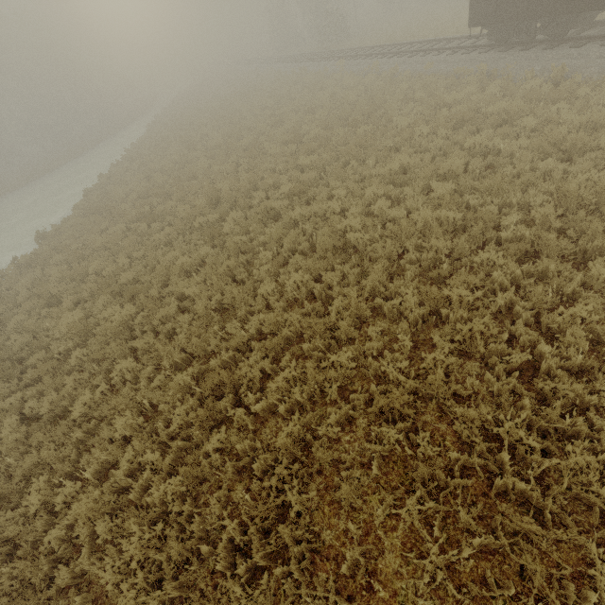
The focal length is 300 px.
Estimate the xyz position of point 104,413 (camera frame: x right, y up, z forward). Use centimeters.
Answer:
(-425, -239, 650)

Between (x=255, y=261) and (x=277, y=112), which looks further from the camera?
(x=277, y=112)

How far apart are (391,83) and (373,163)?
8610mm

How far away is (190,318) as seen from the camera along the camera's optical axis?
25.5ft

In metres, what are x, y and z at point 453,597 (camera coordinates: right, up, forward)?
(1.70, -3.32, 3.40)

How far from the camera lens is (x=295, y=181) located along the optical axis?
1137 centimetres

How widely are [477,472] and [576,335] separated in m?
2.61

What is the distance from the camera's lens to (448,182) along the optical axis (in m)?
8.47

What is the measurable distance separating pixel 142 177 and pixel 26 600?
19620 millimetres

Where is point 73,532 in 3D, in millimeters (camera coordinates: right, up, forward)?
(-3981, -3998, 5254)

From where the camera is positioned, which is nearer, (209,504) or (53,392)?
(209,504)

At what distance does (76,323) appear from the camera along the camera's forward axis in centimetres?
866

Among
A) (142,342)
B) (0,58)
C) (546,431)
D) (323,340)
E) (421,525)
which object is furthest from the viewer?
(0,58)

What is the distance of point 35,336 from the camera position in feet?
31.9

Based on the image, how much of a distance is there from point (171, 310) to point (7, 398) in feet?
15.3

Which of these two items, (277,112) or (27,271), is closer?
(27,271)

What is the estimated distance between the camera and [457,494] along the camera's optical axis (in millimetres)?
4008

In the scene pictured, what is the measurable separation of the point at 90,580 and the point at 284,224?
8.88m

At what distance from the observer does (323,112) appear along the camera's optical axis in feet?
56.0

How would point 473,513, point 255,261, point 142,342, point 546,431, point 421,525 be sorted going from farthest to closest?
point 255,261 > point 142,342 > point 546,431 > point 421,525 > point 473,513

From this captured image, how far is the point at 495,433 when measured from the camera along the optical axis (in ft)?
14.2

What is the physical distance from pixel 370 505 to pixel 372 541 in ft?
1.28
